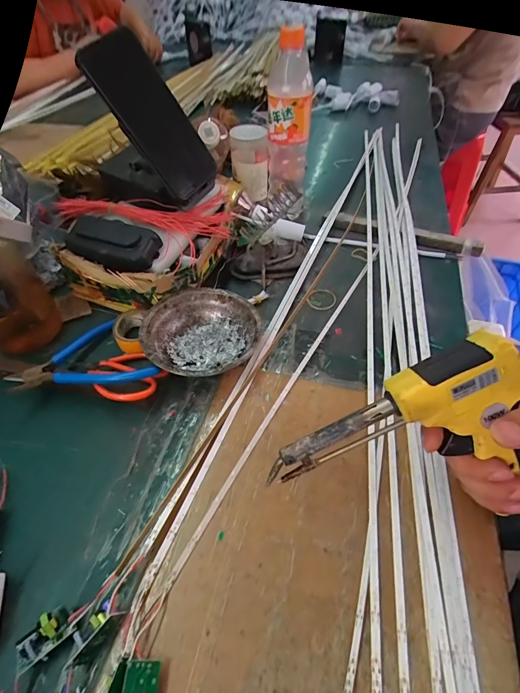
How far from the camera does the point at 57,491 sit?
31.6 centimetres

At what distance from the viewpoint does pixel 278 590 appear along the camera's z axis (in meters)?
0.259

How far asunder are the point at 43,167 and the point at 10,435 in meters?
0.591

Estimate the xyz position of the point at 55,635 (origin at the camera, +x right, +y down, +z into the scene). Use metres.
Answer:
(-0.137, 0.193, 0.239)

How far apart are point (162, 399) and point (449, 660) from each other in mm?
303

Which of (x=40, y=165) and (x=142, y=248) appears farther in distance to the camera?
(x=40, y=165)

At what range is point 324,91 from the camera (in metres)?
1.059

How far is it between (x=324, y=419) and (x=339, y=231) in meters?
0.348

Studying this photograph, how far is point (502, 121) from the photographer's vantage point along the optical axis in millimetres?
1797

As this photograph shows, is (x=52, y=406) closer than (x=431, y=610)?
No

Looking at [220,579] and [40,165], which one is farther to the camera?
[40,165]

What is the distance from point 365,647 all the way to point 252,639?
0.248 feet

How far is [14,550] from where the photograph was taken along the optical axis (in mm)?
282

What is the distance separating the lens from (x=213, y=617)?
0.249m

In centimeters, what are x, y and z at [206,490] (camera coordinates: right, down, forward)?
(-4.6, 12.3, 30.6)

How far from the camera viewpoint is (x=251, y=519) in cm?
28.9

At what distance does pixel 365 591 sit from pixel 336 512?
5.5 cm

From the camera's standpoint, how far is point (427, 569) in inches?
10.24

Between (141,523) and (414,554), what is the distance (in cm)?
21.7

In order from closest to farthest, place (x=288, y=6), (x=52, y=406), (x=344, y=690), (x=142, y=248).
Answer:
(x=344, y=690), (x=52, y=406), (x=142, y=248), (x=288, y=6)

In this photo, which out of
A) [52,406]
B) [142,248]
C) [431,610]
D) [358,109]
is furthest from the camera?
[358,109]

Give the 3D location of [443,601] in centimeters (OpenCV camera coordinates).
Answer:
(12.8, 17.8, 24.9)

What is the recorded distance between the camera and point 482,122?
164.3cm
